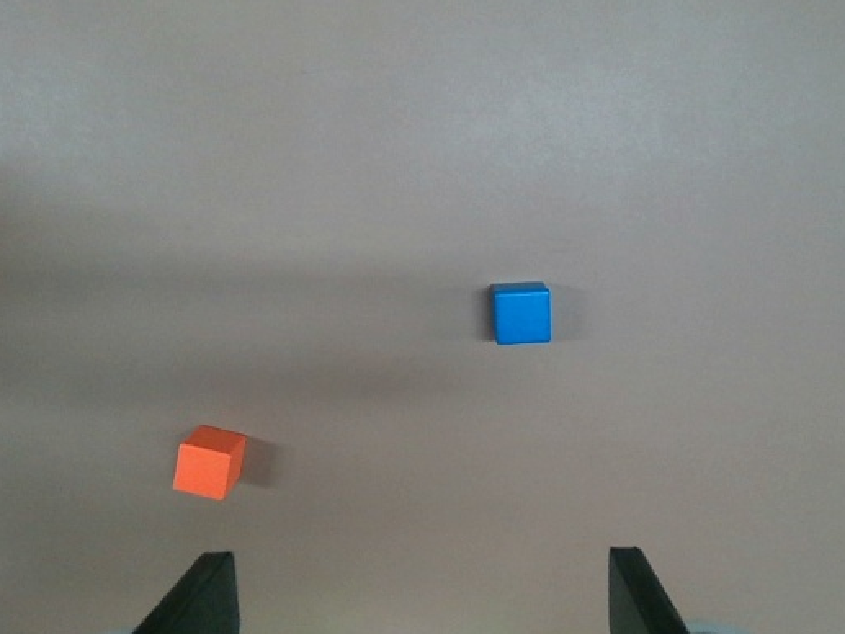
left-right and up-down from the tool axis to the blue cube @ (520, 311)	right by 0.065 meters, up by 0.029 meters
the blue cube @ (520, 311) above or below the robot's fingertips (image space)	above
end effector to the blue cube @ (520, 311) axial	0.411 meters
